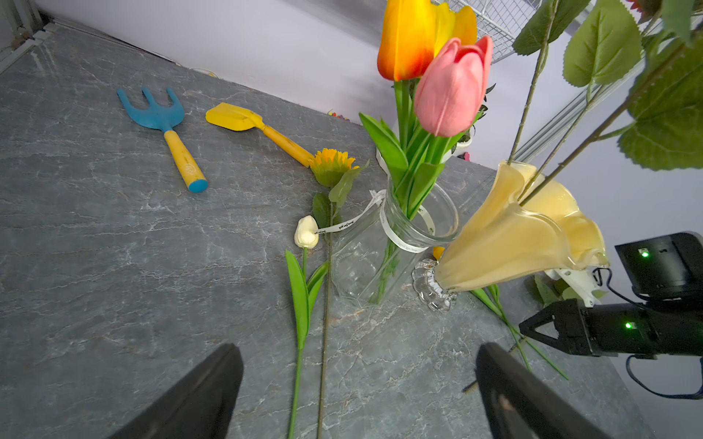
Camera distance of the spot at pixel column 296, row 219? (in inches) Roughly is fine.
Roughly 16 inches.
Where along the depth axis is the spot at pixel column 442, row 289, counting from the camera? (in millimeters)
Its depth is about 412 millimeters.
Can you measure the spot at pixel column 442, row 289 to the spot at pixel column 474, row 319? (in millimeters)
Estimated: 95 millimeters.
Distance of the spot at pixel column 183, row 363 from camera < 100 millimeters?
no
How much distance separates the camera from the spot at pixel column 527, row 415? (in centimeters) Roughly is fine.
The spot at pixel column 527, row 415 sits about 7 centimeters away.
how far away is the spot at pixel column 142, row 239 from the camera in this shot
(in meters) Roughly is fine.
The depth is 0.30 meters.
